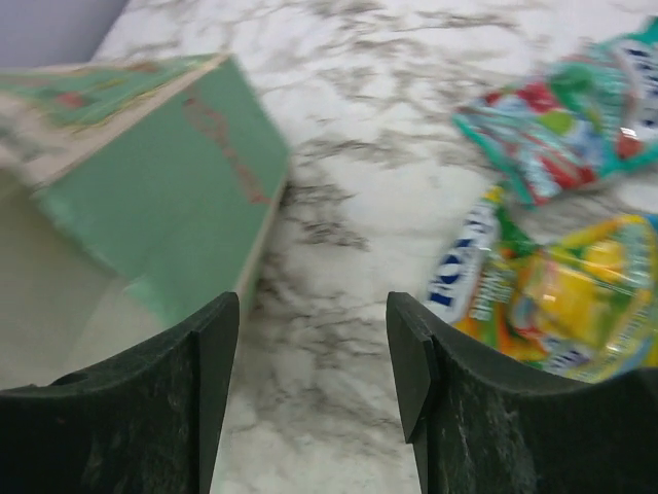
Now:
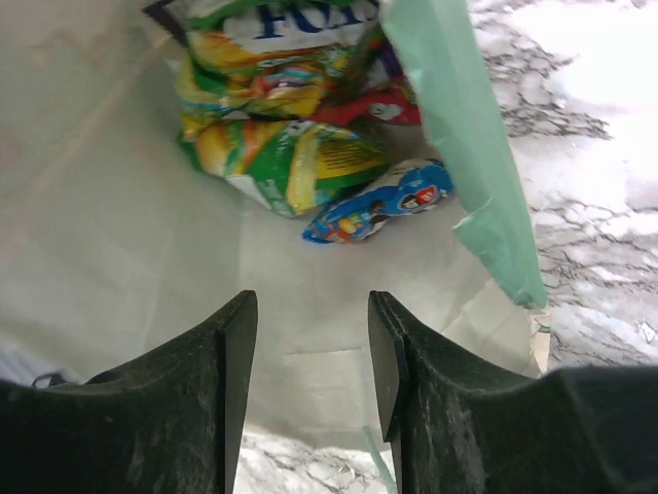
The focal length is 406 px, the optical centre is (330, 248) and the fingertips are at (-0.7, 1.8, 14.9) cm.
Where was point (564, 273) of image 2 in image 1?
[332, 344]
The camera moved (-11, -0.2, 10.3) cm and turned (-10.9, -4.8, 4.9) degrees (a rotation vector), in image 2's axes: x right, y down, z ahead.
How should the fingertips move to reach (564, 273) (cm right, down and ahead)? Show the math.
Same point in image 1: (332, 344)
Lens distortion: small
Without the rotation = (332, 344) rotated by (10.9, 4.8, -4.9) degrees = (370, 263)
Disparity in x = 370 − 564 = -194 px
Pixels from centre = 370 − 330 = 40 px
Depth = (focal length × move right − pixels from centre × move ahead) / disparity = (406 × (-11) − 40 × 10.3) / (-194) = (-4466 − 412) / (-194) = -4878 / (-194) = 25.1 cm
Right of the camera ≈ 14.6 cm
Down from the camera ≈ 1.5 cm
Offset = (right, down, depth) − fingertips = (14.6, 1.5, 25.1) − (-0.7, 1.8, 14.9) = (15.3, -0.3, 10.2) cm
Between the fingers? no
